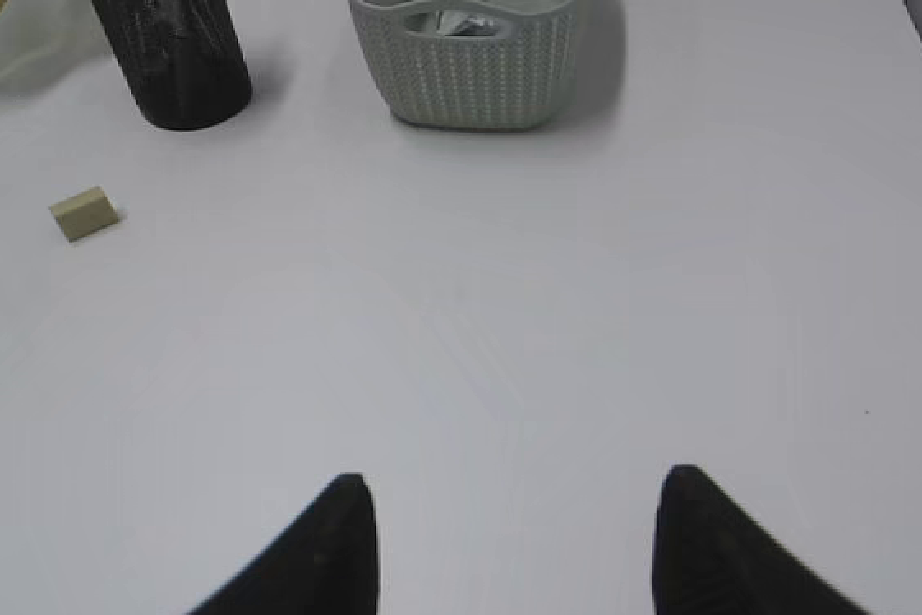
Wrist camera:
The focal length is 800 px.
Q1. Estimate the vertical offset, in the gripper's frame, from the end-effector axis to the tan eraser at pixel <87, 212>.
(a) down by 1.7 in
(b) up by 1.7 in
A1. a

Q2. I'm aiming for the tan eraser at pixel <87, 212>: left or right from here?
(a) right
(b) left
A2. b

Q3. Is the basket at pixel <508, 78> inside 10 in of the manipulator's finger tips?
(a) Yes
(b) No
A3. b

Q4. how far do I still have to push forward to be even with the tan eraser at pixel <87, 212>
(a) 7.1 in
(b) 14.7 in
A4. b

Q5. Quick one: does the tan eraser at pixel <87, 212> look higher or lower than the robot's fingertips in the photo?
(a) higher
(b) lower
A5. a

